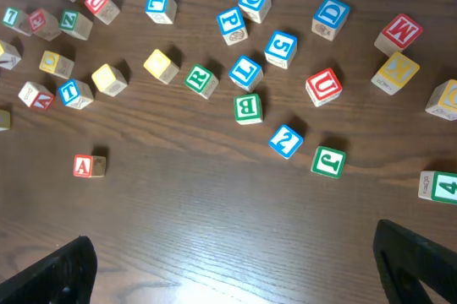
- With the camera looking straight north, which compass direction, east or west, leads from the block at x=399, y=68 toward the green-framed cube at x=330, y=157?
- west
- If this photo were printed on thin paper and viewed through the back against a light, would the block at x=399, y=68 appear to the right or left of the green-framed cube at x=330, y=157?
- left
